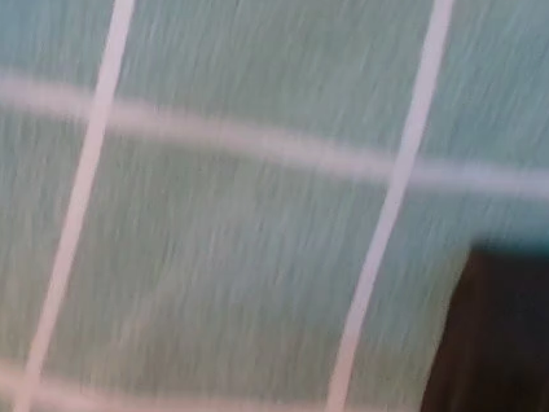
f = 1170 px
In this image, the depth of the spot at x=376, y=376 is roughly 18 centimeters.
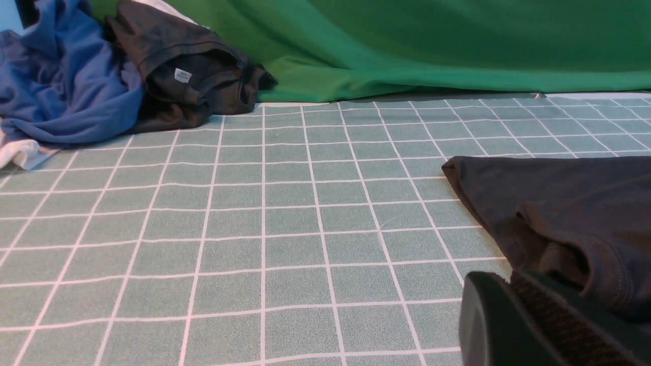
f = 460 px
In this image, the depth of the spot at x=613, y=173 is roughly 45 centimeters.
